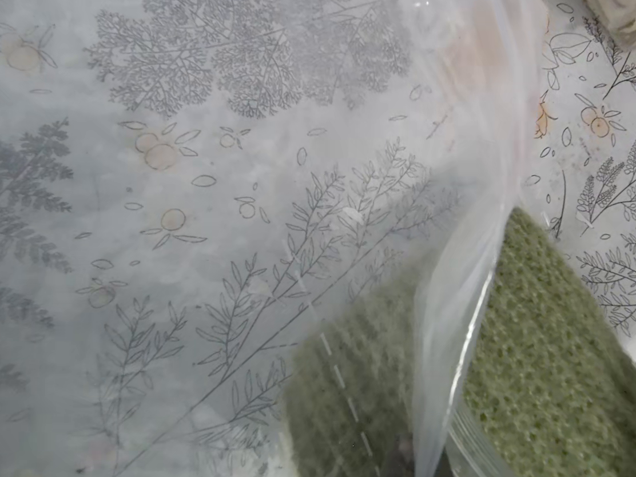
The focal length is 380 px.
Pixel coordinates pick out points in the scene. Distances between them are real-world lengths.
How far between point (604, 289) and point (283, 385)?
14.9 centimetres

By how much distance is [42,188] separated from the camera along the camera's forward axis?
0.550 feet

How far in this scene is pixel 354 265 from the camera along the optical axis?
162mm

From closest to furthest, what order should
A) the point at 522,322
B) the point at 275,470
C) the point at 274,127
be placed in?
the point at 522,322
the point at 275,470
the point at 274,127

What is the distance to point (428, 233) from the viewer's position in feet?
0.535

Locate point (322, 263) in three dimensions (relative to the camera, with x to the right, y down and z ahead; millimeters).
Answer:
(3, 10, 162)

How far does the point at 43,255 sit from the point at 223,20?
0.109m

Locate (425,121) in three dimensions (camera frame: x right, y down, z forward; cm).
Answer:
(5.0, -5.1, 17.1)

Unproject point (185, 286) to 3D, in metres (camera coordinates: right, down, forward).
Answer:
(-0.047, 0.017, 0.161)

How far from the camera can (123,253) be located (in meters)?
0.164

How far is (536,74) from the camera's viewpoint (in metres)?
0.175

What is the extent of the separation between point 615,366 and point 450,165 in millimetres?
99

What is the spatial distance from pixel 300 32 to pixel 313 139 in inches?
1.88

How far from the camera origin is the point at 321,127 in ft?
0.562

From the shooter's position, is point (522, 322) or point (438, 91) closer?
point (522, 322)

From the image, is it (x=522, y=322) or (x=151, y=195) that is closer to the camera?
(x=522, y=322)

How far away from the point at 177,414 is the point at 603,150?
0.217 m

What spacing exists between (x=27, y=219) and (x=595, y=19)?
27.2 cm

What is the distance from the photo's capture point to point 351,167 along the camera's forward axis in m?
0.168

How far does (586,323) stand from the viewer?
0.380 ft

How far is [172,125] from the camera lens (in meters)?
0.171

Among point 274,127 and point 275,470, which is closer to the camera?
point 275,470

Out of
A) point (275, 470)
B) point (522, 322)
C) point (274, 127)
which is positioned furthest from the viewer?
point (274, 127)
